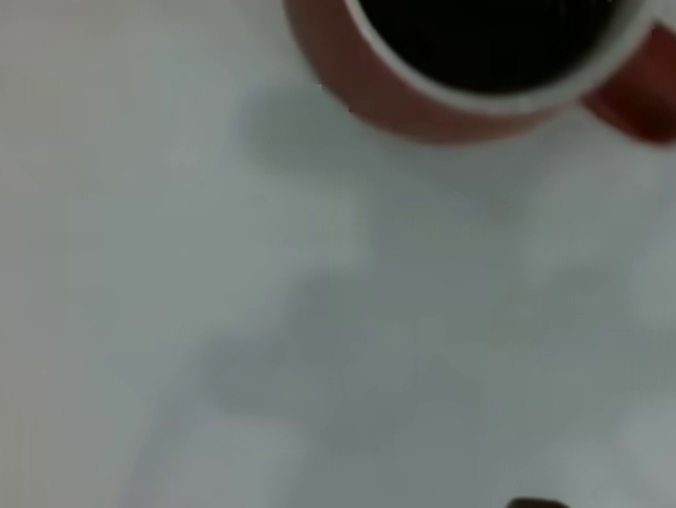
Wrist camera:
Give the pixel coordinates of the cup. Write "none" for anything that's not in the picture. 411,114
